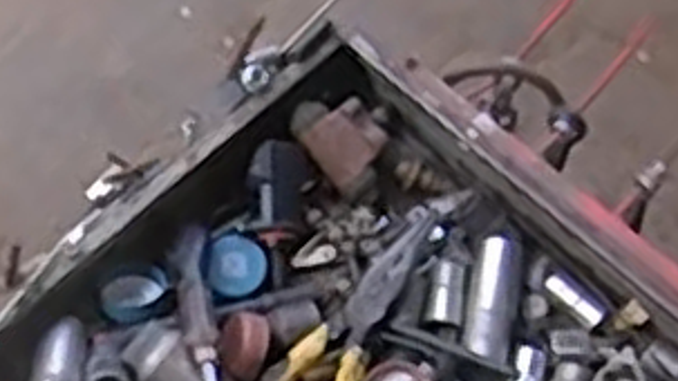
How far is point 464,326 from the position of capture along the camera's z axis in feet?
2.58

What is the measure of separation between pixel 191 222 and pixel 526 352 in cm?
20.8

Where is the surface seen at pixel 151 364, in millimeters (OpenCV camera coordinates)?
(-103, 95, 745)

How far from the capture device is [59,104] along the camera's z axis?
5.521 feet

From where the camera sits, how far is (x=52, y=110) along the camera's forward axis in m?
1.68

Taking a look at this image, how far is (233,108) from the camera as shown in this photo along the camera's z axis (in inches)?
31.63

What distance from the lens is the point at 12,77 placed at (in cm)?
168.8

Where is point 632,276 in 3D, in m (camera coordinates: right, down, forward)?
(0.161, 0.048, 0.770)

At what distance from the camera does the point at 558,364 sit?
2.537 feet

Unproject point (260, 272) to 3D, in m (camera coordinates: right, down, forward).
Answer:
(-0.046, 0.048, 0.803)

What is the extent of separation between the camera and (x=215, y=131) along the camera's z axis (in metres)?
0.80

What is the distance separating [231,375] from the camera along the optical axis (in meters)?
0.76

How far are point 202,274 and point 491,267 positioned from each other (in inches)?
6.53

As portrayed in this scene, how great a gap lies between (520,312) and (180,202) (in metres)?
0.21

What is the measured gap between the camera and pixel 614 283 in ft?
2.56

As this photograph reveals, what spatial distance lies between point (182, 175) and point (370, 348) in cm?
14.6
